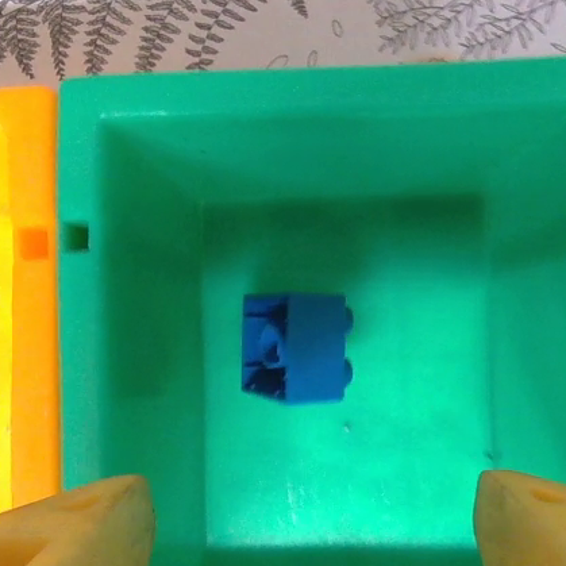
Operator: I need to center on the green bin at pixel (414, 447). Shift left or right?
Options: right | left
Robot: right
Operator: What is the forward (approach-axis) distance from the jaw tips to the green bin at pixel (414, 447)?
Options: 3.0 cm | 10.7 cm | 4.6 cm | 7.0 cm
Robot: 7.0 cm
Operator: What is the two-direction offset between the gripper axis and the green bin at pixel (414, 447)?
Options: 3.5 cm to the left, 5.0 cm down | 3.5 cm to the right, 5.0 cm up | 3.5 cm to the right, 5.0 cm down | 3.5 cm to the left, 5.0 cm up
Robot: 3.5 cm to the right, 5.0 cm down
